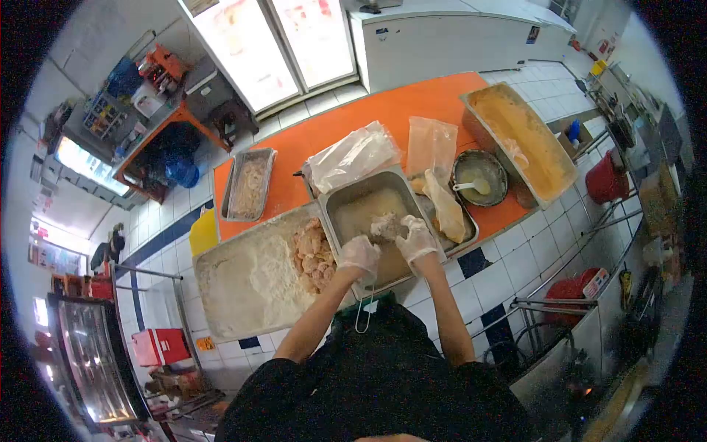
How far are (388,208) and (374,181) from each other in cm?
10.8

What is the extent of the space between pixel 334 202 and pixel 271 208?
25.6 cm

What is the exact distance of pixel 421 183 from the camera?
2.427ft

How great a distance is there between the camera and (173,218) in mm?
1832

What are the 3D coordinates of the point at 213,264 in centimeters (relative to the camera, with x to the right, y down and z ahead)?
(-51.5, 16.5, 70.3)

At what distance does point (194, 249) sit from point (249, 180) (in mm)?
580

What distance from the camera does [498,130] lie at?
0.740 metres

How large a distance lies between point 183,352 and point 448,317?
220.8cm

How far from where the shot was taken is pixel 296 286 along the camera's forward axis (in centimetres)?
70.8

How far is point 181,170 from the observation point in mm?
1888

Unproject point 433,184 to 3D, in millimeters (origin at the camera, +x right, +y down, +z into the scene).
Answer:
(206, -91, 568)

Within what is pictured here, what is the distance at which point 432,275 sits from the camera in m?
0.459

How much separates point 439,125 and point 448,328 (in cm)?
60.3

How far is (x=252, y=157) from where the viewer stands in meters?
0.850

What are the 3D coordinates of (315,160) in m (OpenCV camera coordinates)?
(-0.121, -0.182, 0.678)

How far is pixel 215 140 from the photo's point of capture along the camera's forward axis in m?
1.829

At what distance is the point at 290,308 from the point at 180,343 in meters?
1.730

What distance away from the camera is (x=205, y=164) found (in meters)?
1.861
